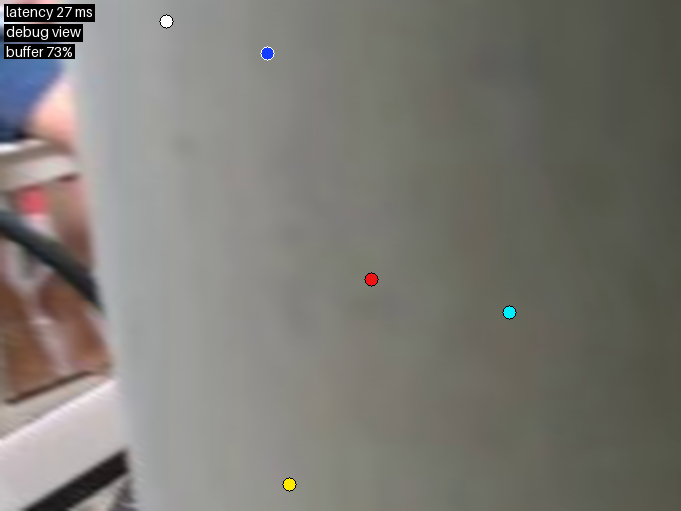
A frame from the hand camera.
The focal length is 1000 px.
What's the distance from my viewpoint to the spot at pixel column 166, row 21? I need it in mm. 48 millimetres
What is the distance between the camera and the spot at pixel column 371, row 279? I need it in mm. 47 millimetres
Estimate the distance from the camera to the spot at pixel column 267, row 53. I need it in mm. 46 millimetres
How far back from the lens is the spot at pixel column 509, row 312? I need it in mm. 45 millimetres
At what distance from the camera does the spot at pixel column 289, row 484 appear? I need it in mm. 53 millimetres
